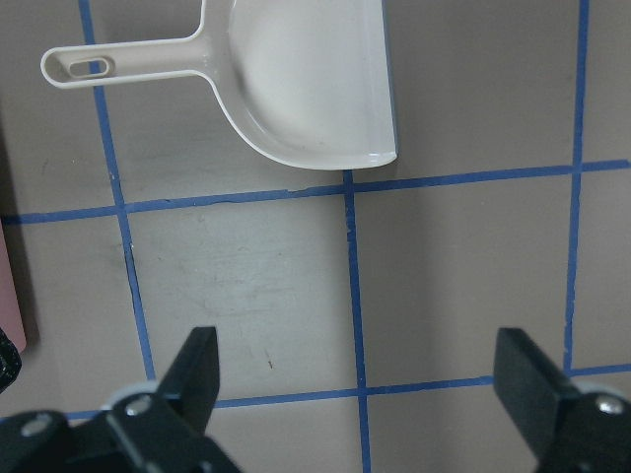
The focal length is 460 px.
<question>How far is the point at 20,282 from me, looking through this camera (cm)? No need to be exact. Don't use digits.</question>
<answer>Forty-seven centimetres</answer>
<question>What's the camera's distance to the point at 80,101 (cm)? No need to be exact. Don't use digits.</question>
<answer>Forty-five centimetres</answer>
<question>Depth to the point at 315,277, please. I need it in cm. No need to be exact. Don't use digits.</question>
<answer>Forty-nine centimetres</answer>
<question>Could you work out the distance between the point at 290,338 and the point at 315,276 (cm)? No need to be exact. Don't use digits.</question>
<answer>Seven centimetres</answer>
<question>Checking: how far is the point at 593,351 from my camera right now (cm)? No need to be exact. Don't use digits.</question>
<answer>Fifty-one centimetres</answer>
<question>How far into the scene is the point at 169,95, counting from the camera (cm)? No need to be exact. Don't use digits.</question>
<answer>Forty-five centimetres</answer>
